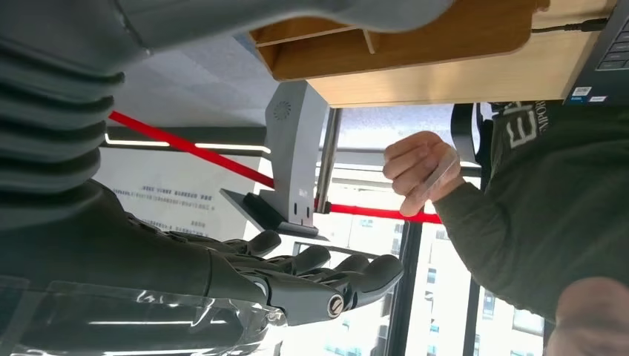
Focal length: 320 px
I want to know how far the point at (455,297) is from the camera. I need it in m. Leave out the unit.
3.10
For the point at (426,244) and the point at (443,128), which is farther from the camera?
point at (426,244)
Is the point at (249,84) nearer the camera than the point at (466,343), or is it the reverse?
point at (249,84)
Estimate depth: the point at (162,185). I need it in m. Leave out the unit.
3.56
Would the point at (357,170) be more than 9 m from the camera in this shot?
No
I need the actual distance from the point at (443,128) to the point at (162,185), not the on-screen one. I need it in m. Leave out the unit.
2.96
